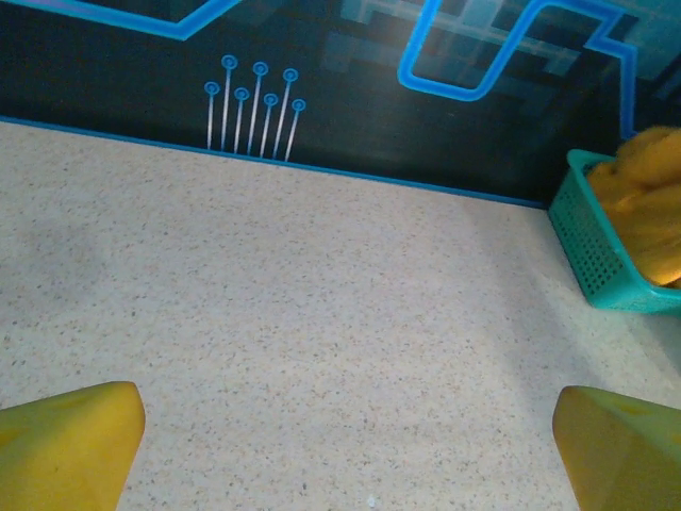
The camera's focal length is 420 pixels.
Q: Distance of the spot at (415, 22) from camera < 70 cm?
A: yep
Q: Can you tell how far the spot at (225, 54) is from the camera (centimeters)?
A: 48.3
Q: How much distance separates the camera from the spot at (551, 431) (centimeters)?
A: 46.7
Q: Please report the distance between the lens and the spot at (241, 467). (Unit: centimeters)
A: 36.1
